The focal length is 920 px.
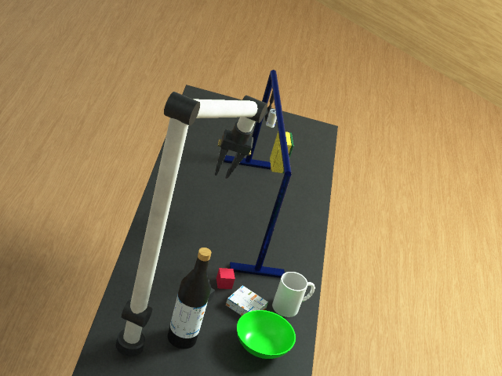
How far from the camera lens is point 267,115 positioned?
9.338ft

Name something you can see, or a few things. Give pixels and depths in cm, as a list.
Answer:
- box (245, 301): 248.0 cm
- cube (225, 278): 251.8 cm

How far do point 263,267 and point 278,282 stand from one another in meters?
0.063

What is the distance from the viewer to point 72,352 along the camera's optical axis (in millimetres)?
3421

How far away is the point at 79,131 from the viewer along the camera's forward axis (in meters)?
4.536

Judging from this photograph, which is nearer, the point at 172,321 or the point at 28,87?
the point at 172,321

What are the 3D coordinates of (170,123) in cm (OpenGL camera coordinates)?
(-16.5, 13.3, -188.2)

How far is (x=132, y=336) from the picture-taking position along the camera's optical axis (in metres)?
2.243

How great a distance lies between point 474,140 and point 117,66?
6.928 feet

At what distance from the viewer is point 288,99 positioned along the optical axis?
5256mm

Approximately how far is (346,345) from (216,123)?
117.4 cm

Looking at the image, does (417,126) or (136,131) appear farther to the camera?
(417,126)

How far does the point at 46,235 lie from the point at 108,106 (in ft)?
3.554

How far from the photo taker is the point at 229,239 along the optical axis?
2.715m

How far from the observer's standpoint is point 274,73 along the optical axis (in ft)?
9.234

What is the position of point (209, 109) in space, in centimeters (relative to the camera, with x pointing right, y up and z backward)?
(-9.0, 16.8, -196.0)

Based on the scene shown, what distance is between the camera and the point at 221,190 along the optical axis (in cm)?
289.4

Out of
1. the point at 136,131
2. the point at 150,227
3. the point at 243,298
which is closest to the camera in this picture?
the point at 150,227
